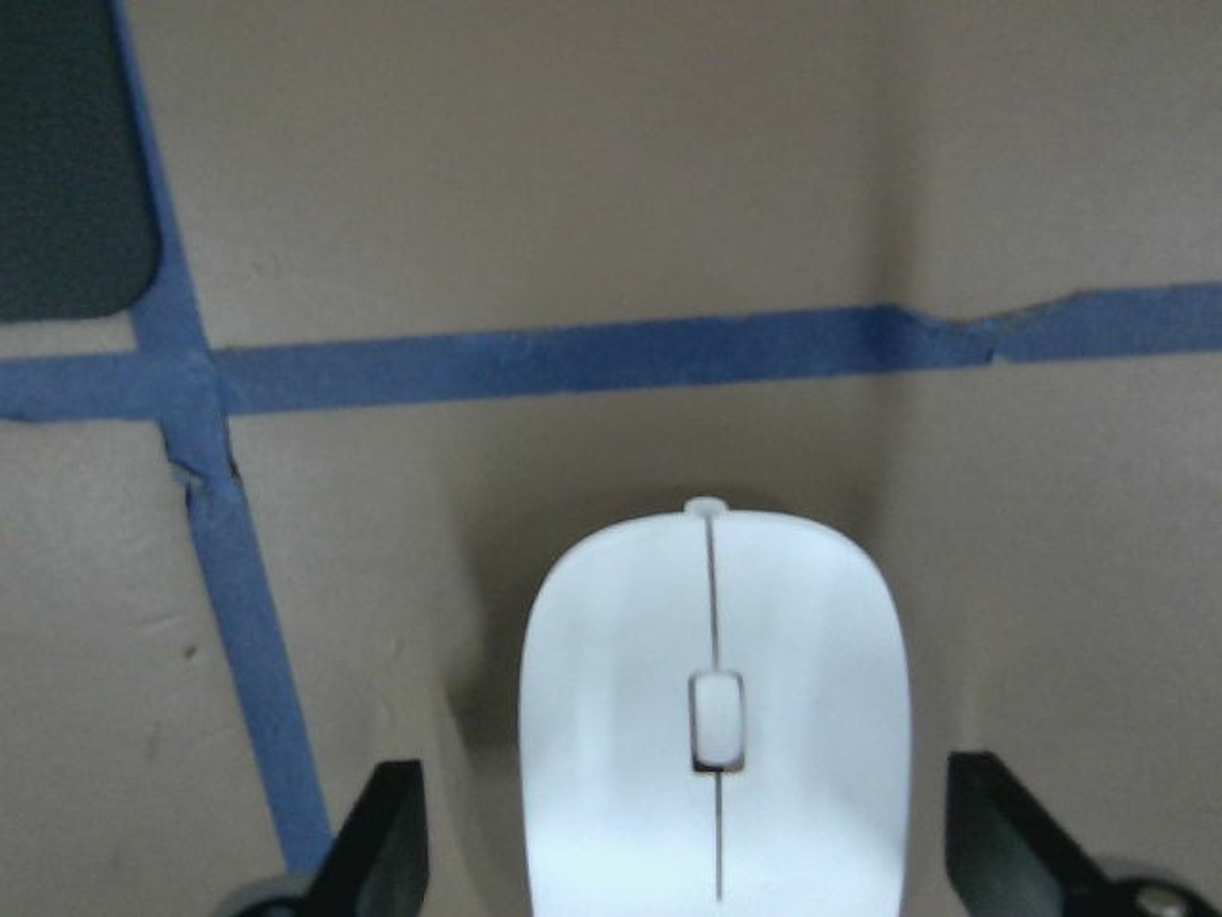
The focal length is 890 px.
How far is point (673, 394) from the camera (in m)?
0.128
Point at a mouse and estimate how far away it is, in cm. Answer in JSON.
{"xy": [715, 717], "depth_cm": 12.4}
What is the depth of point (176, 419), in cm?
13.0
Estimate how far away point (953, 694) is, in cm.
14.9
